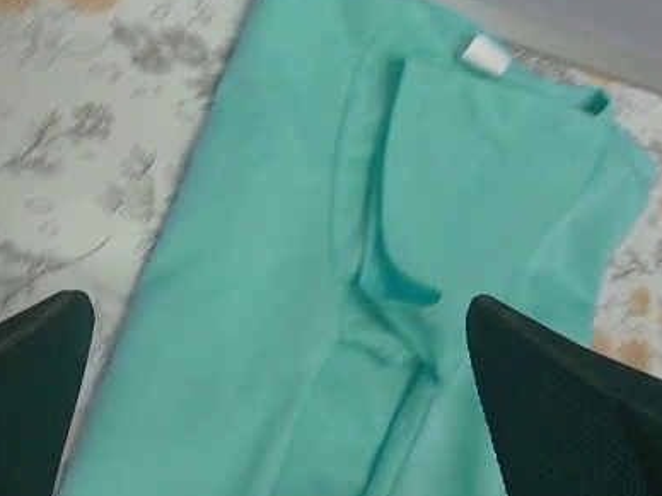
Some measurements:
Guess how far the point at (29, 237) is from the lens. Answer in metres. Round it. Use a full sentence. The distance between the lens and the point at (29, 237) is 0.28 metres.
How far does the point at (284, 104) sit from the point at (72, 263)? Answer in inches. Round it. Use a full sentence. A straight line from the point at (72, 263) to the point at (284, 104) would be 5 inches long.
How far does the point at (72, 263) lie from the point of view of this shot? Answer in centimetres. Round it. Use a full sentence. The camera is separated from the point at (72, 263) by 29 centimetres.
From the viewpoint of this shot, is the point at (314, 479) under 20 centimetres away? No
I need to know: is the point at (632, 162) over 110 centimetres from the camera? No
